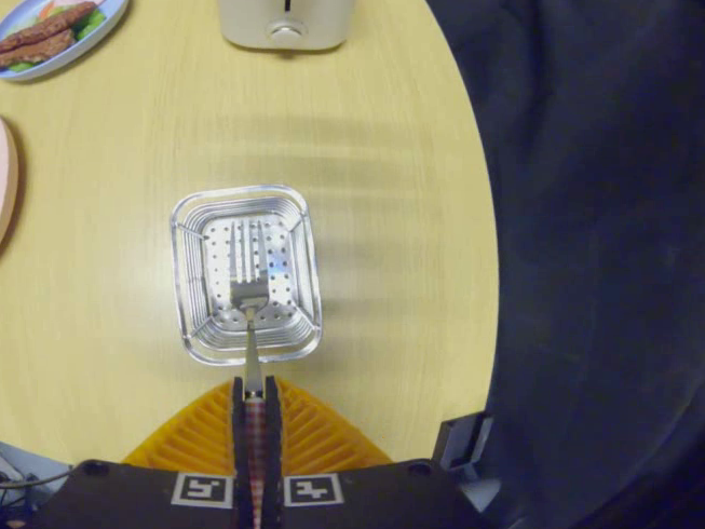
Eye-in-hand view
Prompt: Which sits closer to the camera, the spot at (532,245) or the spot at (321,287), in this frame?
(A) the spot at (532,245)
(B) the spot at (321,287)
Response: B

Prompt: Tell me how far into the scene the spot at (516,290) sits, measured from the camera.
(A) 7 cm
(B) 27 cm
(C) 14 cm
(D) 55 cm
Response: D

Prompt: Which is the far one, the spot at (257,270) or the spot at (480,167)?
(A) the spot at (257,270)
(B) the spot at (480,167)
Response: B

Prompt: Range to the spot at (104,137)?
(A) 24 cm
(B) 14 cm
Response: A

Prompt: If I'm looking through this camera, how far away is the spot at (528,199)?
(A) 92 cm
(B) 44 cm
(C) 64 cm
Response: C

